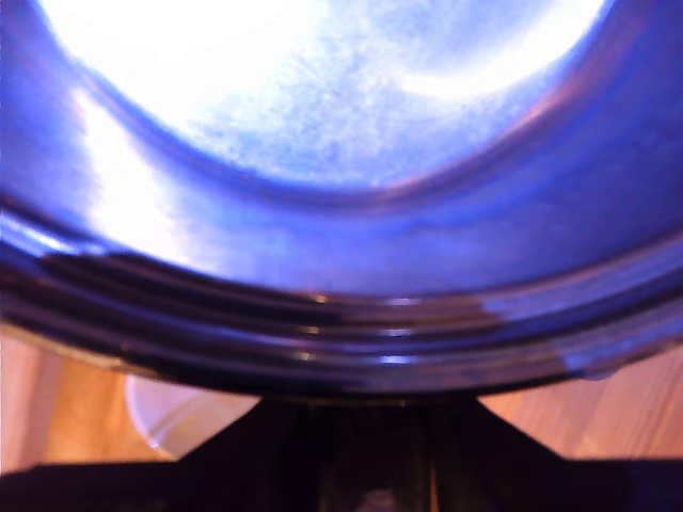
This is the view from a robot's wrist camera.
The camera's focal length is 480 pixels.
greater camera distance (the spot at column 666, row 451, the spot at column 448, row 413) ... The spot at column 666, row 451.
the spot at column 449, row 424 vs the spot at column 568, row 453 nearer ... The spot at column 449, row 424.
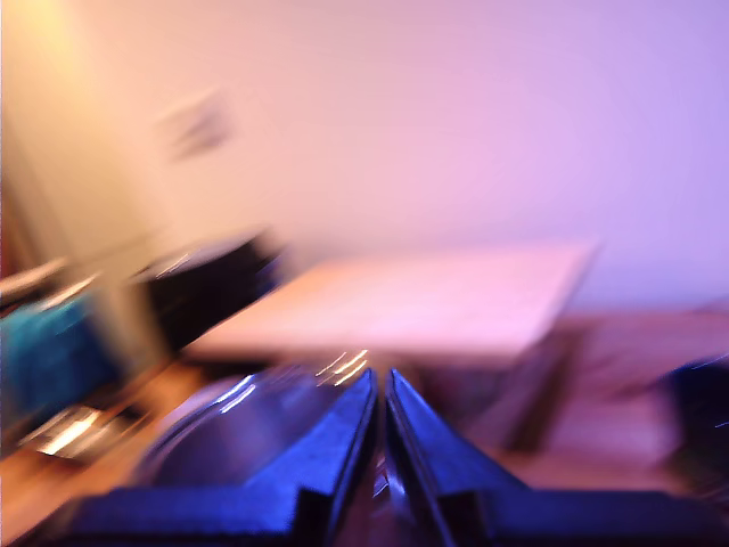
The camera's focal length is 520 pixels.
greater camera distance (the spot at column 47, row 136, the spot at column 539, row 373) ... The spot at column 47, row 136.
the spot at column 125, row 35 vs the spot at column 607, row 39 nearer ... The spot at column 607, row 39.
